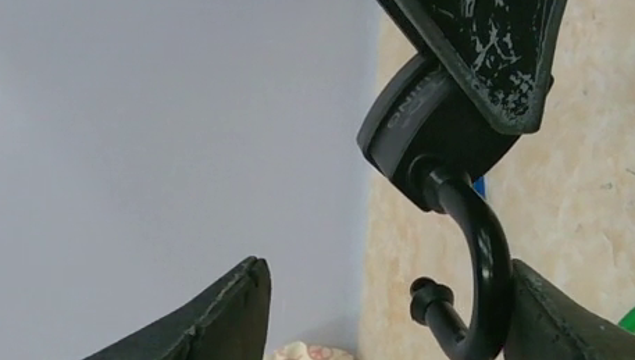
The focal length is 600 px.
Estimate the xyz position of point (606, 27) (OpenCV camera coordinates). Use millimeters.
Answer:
(214, -114, 427)

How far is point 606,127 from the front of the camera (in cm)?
41.1

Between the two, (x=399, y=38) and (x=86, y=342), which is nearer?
(x=86, y=342)

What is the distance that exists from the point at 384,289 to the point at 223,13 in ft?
1.319

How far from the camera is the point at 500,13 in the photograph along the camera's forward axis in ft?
0.470

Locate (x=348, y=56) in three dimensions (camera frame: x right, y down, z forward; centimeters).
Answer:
(4.4, -17.1, 83.9)

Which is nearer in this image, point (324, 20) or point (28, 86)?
point (28, 86)

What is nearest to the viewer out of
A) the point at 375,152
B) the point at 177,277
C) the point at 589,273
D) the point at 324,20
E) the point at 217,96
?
the point at 375,152

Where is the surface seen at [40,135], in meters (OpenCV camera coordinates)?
(-0.296, -0.047, 0.683)

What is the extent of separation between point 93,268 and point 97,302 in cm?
3.6

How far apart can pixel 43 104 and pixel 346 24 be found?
397 mm

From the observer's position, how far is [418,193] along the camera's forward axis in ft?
0.536

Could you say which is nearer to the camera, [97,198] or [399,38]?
[97,198]

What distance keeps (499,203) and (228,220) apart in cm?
34.7

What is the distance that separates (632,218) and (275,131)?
488 mm

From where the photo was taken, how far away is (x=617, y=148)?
39.8 centimetres

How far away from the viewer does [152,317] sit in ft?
2.250

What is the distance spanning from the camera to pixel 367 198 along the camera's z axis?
30.61 inches

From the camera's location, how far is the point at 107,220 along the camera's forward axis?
69.0 centimetres

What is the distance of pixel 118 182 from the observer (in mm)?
702

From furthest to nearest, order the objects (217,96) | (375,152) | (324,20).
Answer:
(324,20)
(217,96)
(375,152)

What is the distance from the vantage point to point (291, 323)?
73.8cm

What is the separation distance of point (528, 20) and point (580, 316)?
78 mm
